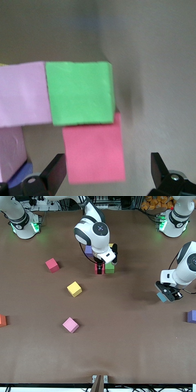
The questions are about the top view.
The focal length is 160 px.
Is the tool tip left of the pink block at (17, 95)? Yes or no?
no
